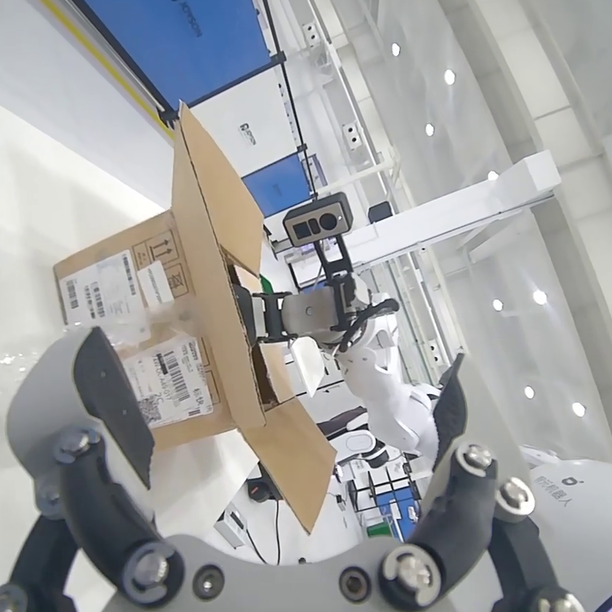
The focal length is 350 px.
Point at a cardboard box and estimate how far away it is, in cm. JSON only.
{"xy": [159, 281], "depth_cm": 36.3}
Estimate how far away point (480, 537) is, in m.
0.065
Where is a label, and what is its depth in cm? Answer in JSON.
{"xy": [166, 374], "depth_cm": 36.6}
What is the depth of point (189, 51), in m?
2.311
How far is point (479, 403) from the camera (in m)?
0.099
